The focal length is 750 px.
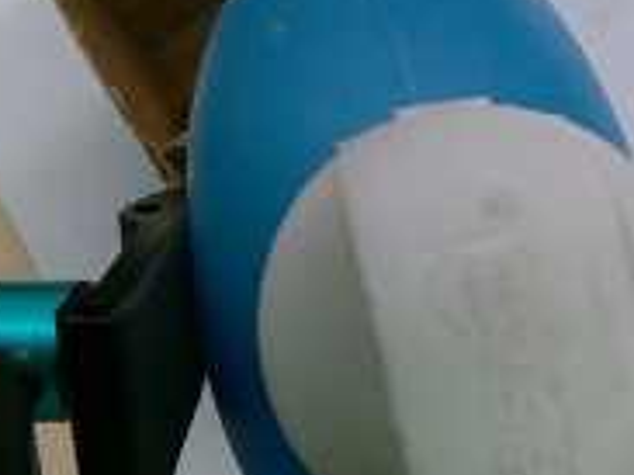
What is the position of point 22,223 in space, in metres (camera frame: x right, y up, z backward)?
(-0.171, 0.008, -0.445)

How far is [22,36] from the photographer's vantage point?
0.448 metres

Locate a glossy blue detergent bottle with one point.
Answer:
(393, 136)

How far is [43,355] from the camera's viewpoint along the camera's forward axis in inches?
3.24

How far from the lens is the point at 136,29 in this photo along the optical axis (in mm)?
400

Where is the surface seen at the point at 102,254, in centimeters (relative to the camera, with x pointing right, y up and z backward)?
(-12.3, -1.0, -44.0)

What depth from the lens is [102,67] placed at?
268 millimetres

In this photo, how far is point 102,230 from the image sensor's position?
0.440 m

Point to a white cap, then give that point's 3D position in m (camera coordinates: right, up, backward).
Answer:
[497,344], at (0.013, -0.008, -0.054)

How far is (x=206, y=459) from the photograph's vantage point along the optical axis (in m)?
0.433

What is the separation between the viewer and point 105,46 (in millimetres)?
301

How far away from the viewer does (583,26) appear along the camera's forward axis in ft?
1.359
